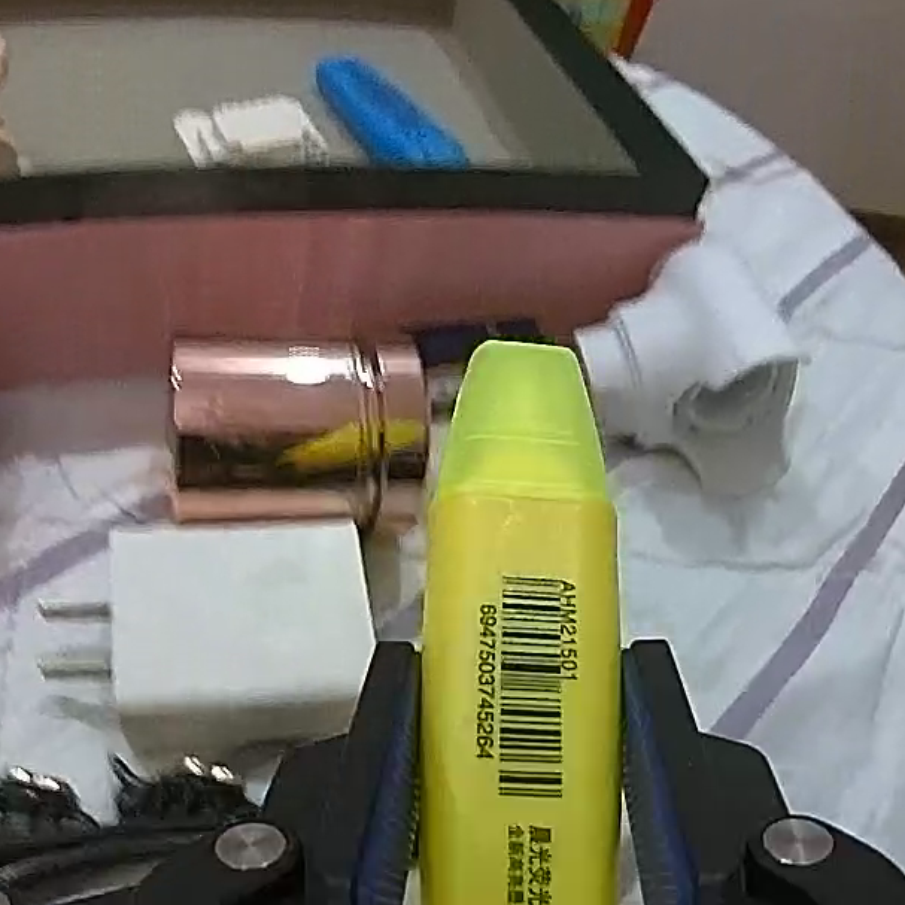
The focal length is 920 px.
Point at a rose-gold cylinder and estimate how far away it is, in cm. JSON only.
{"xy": [289, 430], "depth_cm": 17.4}
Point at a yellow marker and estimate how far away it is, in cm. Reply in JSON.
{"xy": [521, 524], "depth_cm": 12.2}
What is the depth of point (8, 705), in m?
0.153
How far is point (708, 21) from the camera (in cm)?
139.8
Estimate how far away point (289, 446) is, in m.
0.174
